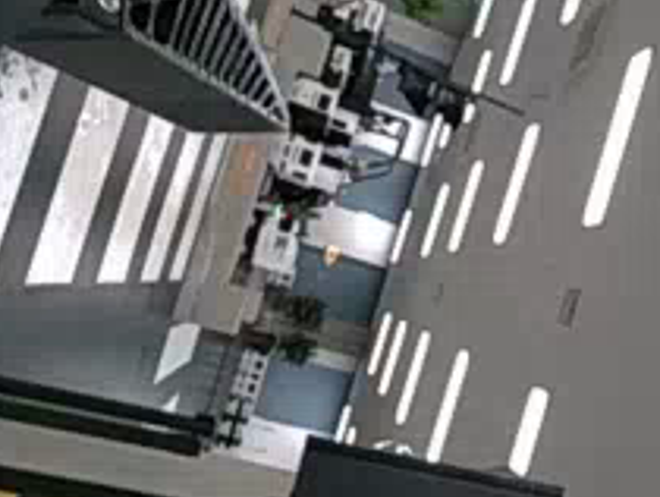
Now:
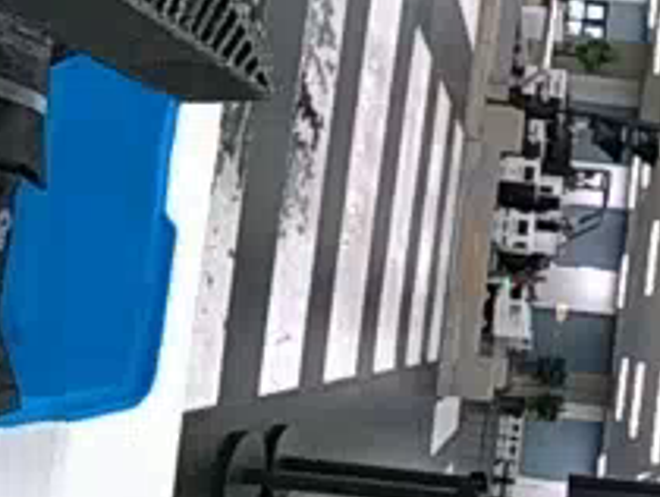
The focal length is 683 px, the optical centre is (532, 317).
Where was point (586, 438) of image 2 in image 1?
[333, 387]
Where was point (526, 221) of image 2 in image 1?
[311, 152]
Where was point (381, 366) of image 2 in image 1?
[108, 277]
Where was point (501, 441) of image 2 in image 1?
[239, 377]
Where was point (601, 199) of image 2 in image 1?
[395, 149]
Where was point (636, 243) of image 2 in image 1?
[421, 202]
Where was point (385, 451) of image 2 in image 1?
[93, 373]
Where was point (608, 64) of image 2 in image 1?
[429, 12]
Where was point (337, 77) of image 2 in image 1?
out of view
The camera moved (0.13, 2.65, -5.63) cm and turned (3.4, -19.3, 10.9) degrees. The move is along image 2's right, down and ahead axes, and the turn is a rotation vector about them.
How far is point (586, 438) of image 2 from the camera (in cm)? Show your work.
Match in image 1: (333, 387)
Lens distortion: small
With the camera's turn undone = (333, 387) rotated by (-3.4, 19.3, -10.9) degrees = (587, 439)
Parallax in x = 587 - 586 = 1 px, too small to triangulate
Depth by eye ≈ 1190.5 cm
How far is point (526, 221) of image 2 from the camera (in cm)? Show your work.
Match in image 1: (311, 152)
Lens distortion: small
With the camera's turn undone = (311, 152) rotated by (-3.4, 19.3, -10.9) degrees = (527, 223)
Parallax in y = 223 - 221 = 2 px, too small to triangulate
Depth by eye ≈ 901.4 cm
